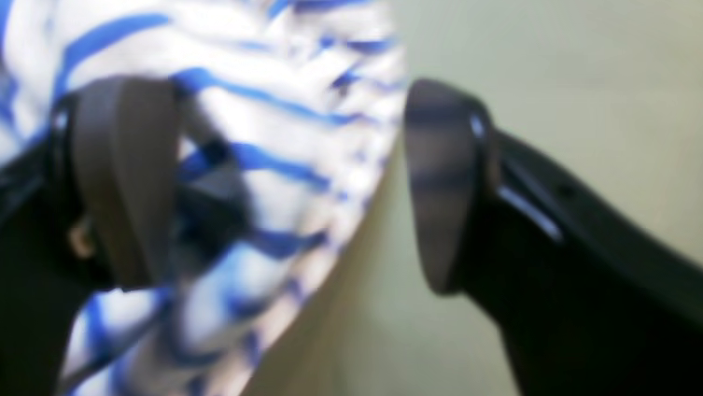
[request] What's the distance to the spot at pixel x=400, y=374 from the camera position (centimetres)? Answer in a sentence.
[reply] It's 19.3 cm away.
[request] How far do you reckon the spot at pixel x=354, y=386 is from the spot at pixel x=626, y=246 (centimetres)? Answer in a sentence.
[reply] I'd say 13.9 cm.
[request] Determine whether the spot at pixel x=589, y=388 is located at a distance greater than 10 cm from the camera.
[reply] Nope.
[request] What depth does the camera see the spot at pixel x=354, y=386 at (centimetres)? Tell me briefly.
[reply] Maybe 19.0 cm.
[request] Which has more distance from the camera: the spot at pixel x=626, y=246 or the spot at pixel x=702, y=16? Tell me briefly.
[reply] The spot at pixel x=702, y=16, I'd say.
[request] 10 cm — is the spot at pixel x=59, y=275 closer than that to the camera?
[reply] Yep.
